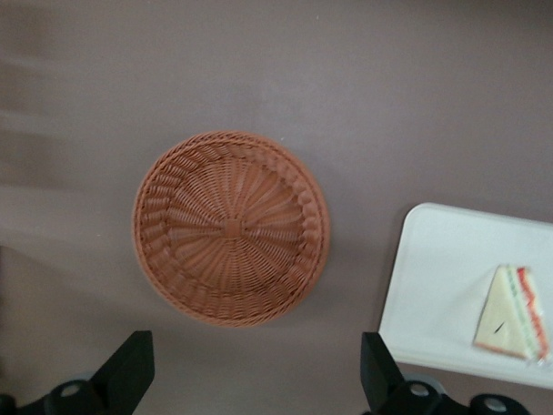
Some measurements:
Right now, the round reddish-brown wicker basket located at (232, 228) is 16 in from the gripper tips.
